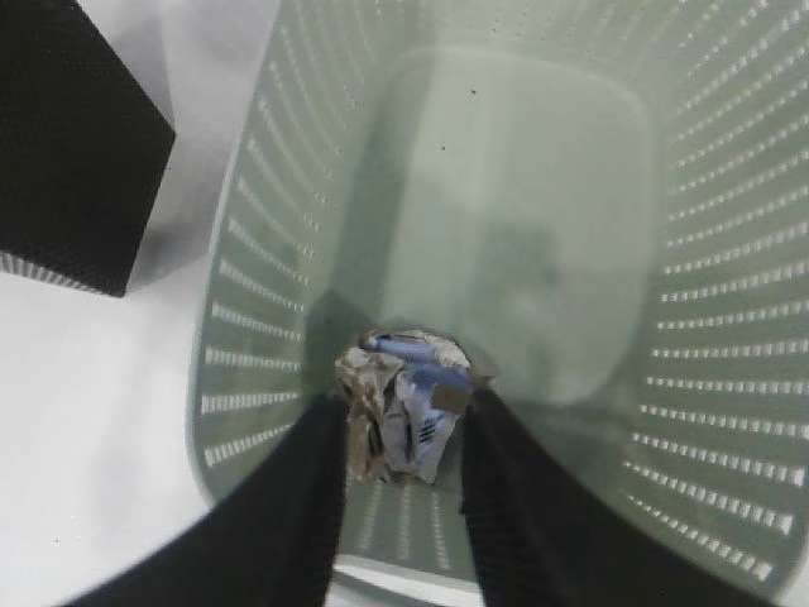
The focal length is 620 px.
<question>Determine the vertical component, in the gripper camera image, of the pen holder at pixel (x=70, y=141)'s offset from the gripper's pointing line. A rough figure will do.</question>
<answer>Jog 4 centimeters up.</answer>
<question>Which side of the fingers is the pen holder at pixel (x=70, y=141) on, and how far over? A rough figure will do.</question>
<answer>From here, 9 centimeters to the left.</answer>
